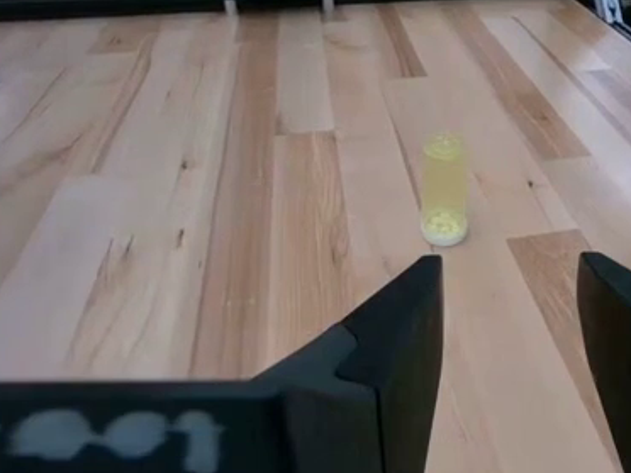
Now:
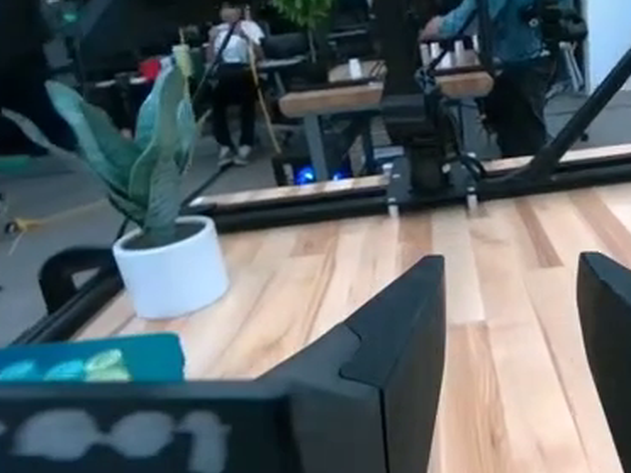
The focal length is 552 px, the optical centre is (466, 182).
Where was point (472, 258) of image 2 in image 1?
[324, 65]
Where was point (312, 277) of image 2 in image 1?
[118, 78]
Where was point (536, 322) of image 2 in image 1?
[393, 134]
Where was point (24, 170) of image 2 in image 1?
out of view
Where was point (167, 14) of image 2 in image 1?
moved
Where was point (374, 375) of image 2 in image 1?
on the gripper
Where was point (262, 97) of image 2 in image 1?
out of view
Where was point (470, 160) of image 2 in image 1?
out of view
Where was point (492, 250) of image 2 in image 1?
[349, 57]
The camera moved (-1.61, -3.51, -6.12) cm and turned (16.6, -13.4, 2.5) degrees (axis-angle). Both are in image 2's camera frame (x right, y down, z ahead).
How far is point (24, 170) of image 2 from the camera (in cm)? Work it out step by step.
In image 1: out of view, so can't triangulate
Estimated depth ≈ 471.6 cm
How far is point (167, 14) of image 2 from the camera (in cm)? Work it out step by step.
In image 1: it moved, so can't triangulate
Estimated depth ≈ 27.3 cm
